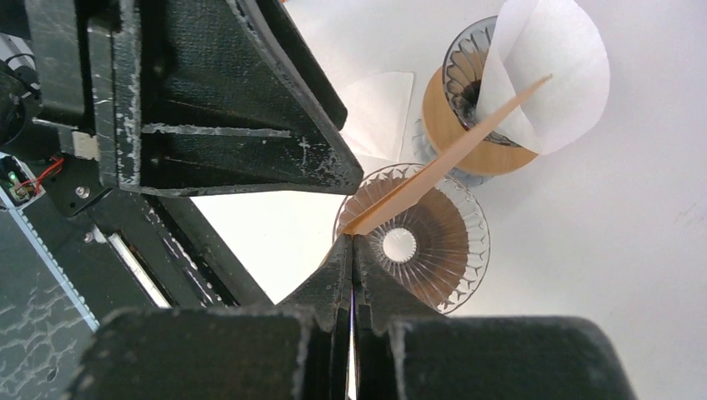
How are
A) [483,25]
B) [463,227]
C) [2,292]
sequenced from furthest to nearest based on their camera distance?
[2,292]
[483,25]
[463,227]

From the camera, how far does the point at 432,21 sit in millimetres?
462

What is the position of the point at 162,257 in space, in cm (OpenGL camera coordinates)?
(-22.1, -6.6, -40.8)

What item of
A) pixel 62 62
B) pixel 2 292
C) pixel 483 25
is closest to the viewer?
pixel 62 62

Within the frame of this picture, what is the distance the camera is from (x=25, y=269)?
40.3 cm

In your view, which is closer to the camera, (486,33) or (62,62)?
(62,62)

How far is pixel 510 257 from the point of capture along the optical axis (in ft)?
1.341

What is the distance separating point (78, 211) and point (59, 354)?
0.157 meters

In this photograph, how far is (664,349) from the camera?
1.283 feet

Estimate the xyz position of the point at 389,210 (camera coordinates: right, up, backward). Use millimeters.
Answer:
(14, -4, -151)

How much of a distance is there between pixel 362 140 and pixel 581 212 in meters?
0.271

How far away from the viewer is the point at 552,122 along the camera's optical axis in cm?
25.8

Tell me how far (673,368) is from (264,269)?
1.514ft

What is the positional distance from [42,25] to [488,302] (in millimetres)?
416

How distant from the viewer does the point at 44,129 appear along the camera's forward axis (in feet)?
1.288

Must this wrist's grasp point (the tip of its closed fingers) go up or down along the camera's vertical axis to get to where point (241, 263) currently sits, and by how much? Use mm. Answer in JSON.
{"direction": "down", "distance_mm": 56}

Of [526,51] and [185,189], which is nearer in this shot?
[185,189]

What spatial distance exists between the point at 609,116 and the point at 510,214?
0.591 ft

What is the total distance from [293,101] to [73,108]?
0.201 feet

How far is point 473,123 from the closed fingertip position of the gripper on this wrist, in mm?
201

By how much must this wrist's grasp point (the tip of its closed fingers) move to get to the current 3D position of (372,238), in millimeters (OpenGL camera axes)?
(14, -13, -125)

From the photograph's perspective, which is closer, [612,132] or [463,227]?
[463,227]

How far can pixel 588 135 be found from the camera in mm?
434

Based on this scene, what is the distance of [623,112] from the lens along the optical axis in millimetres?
440

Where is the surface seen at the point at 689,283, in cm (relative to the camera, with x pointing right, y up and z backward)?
(37.8, -9.5, -40.4)

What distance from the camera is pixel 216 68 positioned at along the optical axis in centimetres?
10.6

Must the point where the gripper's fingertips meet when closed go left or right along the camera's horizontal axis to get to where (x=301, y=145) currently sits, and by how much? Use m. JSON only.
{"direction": "left", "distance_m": 0.018}
